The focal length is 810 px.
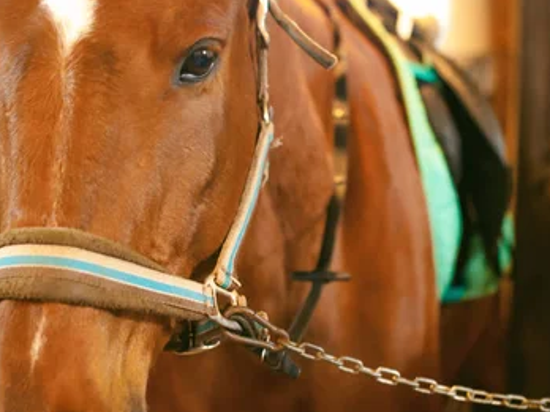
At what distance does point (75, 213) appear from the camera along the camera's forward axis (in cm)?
100

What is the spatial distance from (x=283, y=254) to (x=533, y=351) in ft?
8.00

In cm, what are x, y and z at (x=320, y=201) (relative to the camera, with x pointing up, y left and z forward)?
(1, -9, 159)

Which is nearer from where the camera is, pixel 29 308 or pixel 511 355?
pixel 29 308

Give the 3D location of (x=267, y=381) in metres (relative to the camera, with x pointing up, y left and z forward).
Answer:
(-0.36, 0.02, 1.69)

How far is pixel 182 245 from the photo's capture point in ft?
3.77

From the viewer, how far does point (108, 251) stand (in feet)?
3.31

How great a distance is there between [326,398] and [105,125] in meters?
0.91

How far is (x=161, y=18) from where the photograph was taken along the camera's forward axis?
108cm

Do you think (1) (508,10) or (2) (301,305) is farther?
(1) (508,10)

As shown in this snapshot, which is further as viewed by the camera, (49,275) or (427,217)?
(427,217)

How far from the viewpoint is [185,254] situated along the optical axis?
1165mm

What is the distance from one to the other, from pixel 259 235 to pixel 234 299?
0.99 ft

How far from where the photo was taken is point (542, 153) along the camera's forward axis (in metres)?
3.53

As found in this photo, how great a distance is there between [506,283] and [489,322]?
1.24 metres

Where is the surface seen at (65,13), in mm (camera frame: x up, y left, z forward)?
(251, 272, 1045)

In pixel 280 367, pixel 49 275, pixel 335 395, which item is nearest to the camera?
pixel 49 275

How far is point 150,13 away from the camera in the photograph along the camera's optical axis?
1079 mm

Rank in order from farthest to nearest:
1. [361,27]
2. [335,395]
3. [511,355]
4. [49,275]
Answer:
[511,355] → [361,27] → [335,395] → [49,275]

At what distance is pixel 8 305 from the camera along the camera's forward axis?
992 millimetres

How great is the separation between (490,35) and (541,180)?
0.98 m

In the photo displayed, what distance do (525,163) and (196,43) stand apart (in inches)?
106

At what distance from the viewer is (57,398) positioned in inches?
37.1
